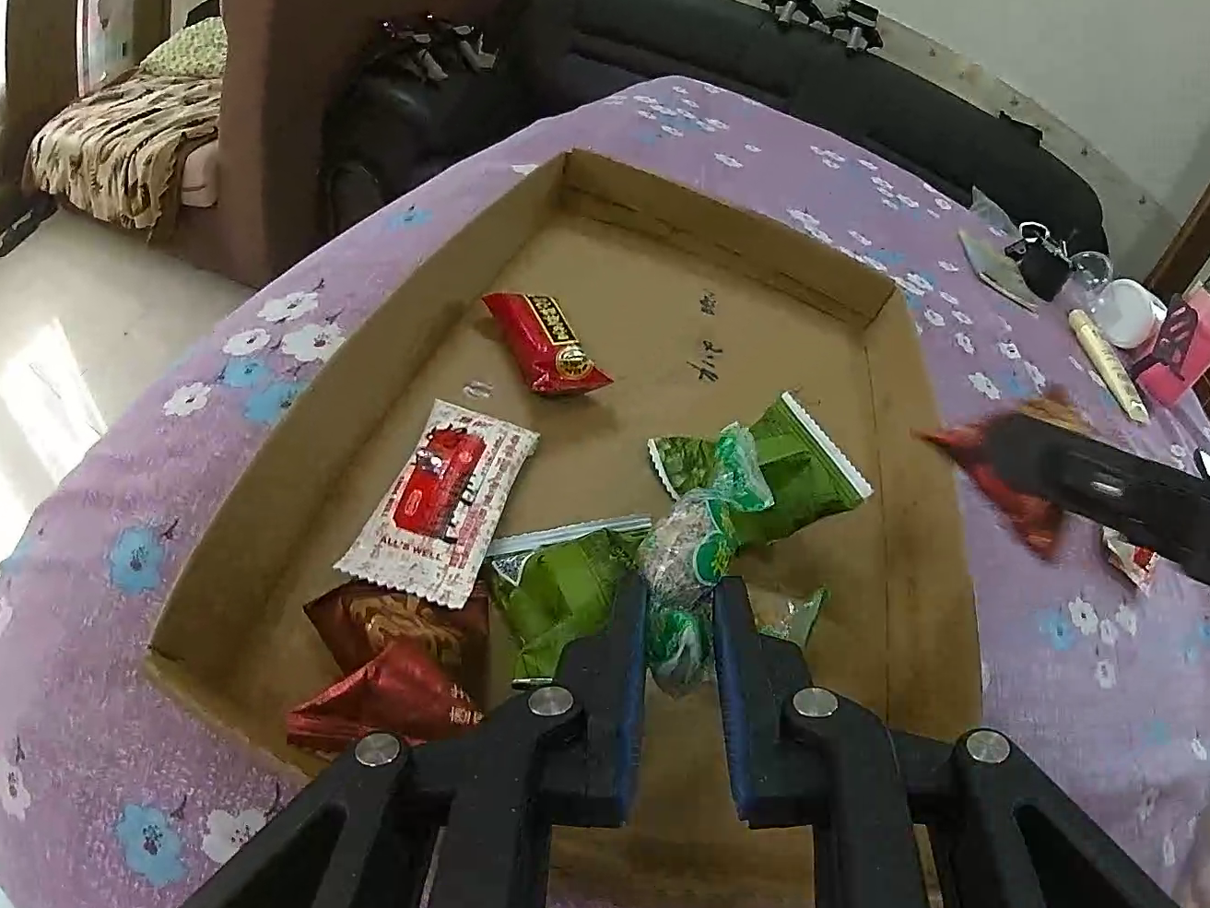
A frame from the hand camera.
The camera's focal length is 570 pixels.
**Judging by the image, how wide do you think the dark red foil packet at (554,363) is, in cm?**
Close to 2.4 centimeters.

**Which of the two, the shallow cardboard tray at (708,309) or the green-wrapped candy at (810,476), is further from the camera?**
the shallow cardboard tray

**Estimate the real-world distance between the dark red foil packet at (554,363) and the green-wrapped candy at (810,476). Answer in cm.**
Just about 9.6 centimeters.

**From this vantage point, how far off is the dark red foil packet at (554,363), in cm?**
Maybe 19.6 centimeters.

